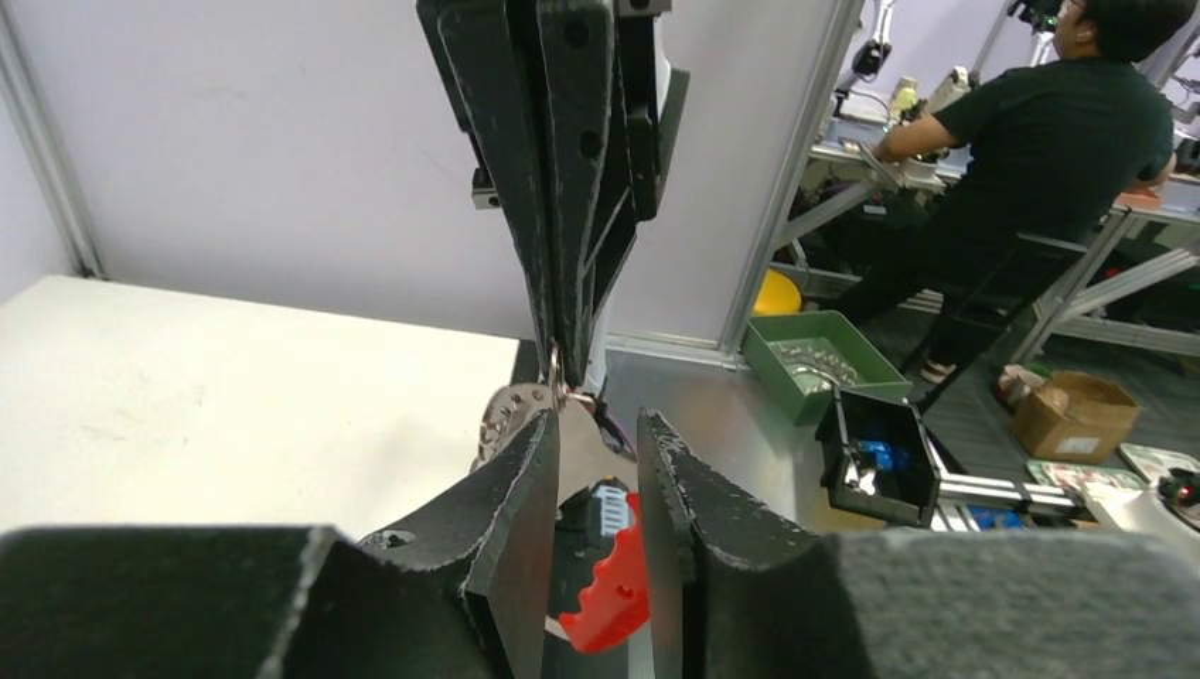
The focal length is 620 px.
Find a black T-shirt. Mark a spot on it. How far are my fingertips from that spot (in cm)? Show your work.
Where the fingertips would meet: pixel (601, 421), depth ≈ 14.9 cm
Black T-shirt: pixel (1064, 126), depth ≈ 145.2 cm
Ahead = object depth − fingertip depth = 145.2 − 14.9 = 130.3 cm
Right of the fingertips ≈ 109.8 cm
Down from the fingertips ≈ -54.4 cm
Straight-line distance = √(ahead² + right² + down²) = √(130.3² + 109.8² + (-54.4)²) = 178.9 cm
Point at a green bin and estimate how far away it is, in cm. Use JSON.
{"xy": [827, 326], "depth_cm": 106.7}
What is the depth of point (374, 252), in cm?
93.0
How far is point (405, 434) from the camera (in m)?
0.757
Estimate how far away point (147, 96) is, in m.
0.804
